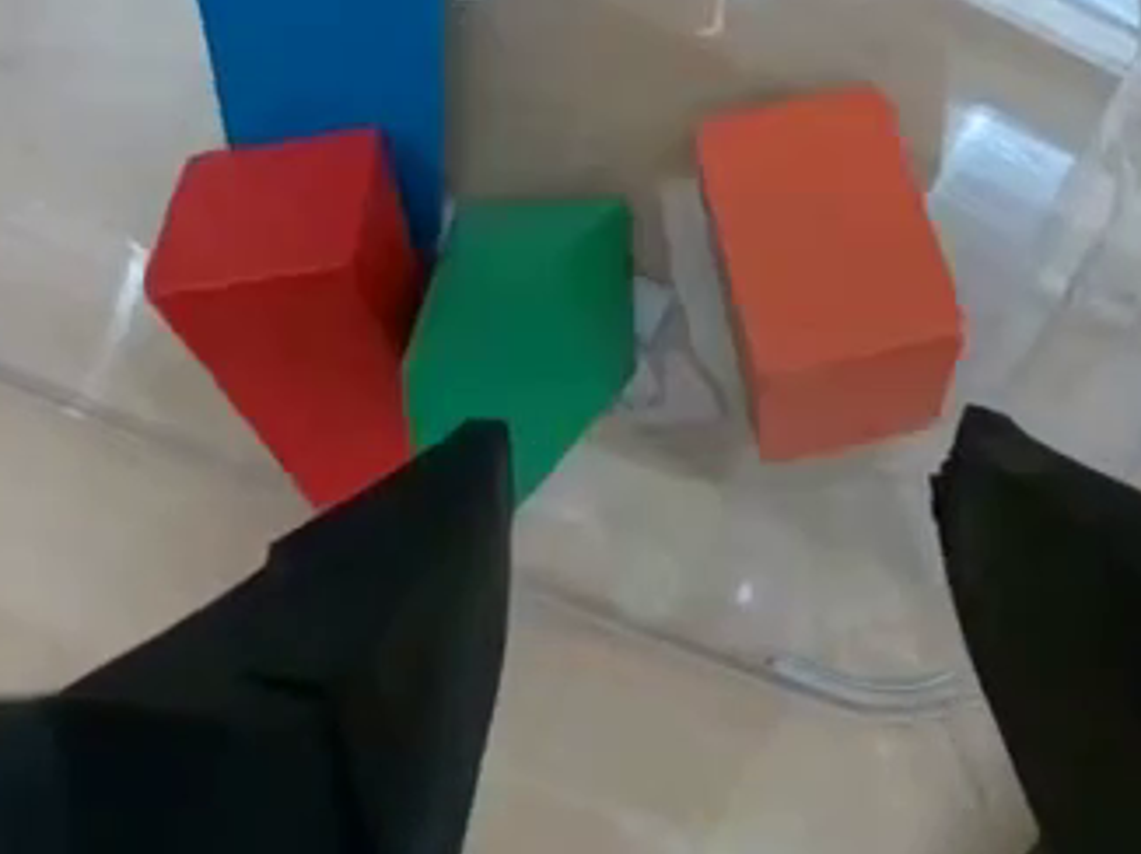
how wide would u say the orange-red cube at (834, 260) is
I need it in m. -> 0.028
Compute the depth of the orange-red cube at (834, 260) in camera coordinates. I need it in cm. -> 15.2
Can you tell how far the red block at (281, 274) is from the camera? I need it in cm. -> 13.8
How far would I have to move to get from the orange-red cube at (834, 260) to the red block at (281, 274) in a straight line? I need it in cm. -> 7.1
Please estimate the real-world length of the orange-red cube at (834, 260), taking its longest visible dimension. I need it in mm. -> 51
